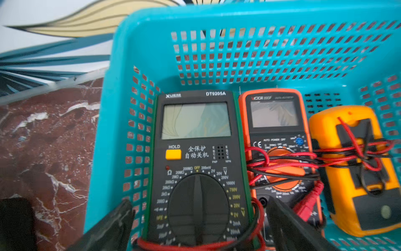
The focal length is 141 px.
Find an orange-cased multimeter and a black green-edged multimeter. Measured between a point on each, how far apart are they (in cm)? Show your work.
Orange-cased multimeter: at (276, 121), depth: about 17.0 cm
Black green-edged multimeter: at (195, 152), depth: about 11.8 cm
Difference across the image: about 9.9 cm
Depth difference = 17.0 - 11.8 = 5.2 cm
Total distance = sqrt(difference across the image^2 + depth difference^2) = sqrt(9.9^2 + 5.2^2) = 11.2 cm
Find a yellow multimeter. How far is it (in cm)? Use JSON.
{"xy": [352, 173], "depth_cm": 16.1}
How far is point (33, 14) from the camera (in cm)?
16.9
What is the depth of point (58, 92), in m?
0.24
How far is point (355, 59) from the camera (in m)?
0.19
